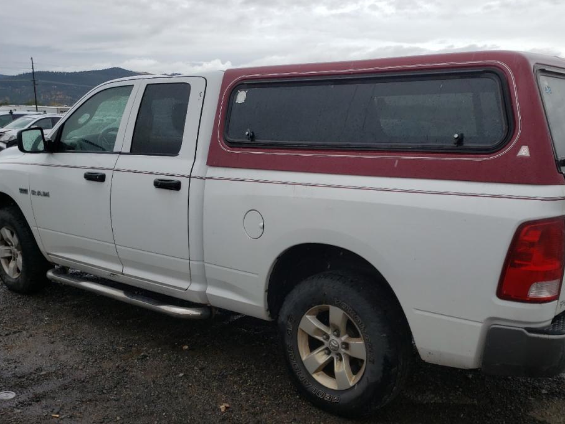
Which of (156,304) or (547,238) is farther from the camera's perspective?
(156,304)

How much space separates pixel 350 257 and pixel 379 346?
0.53m

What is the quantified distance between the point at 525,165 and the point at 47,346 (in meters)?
3.60

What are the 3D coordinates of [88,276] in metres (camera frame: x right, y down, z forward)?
(-1.89, 0.63, 5.88)

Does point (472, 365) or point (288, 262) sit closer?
point (472, 365)

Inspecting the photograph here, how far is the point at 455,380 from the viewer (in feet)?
12.8

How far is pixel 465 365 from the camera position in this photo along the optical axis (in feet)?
9.39

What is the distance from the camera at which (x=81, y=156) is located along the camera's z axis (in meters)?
4.73

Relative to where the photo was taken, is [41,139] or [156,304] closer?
[156,304]

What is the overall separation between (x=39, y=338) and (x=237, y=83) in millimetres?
2520

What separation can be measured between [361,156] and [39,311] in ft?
11.4

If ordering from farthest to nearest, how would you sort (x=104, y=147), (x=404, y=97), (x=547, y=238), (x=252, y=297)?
1. (x=104, y=147)
2. (x=252, y=297)
3. (x=404, y=97)
4. (x=547, y=238)

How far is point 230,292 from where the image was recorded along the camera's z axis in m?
3.87

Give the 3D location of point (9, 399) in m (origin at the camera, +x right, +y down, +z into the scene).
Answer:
(-1.67, 1.15, 3.66)

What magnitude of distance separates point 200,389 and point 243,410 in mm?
405

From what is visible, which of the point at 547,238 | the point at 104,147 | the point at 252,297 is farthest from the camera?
the point at 104,147

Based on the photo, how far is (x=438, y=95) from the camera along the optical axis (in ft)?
9.84

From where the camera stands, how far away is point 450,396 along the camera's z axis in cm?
366

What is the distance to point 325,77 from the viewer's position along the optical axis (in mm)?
3448

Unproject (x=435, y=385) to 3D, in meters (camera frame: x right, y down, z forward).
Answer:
(1.00, 1.13, 3.81)

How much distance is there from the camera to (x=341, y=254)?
3387 mm

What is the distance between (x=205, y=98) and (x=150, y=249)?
112 centimetres

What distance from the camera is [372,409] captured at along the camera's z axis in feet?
10.6
